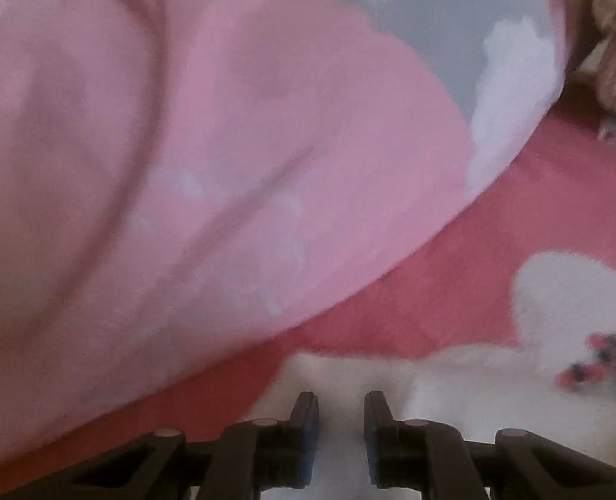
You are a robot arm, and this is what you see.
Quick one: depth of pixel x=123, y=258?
161 millimeters, roughly.

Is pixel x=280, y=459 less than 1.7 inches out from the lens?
No.

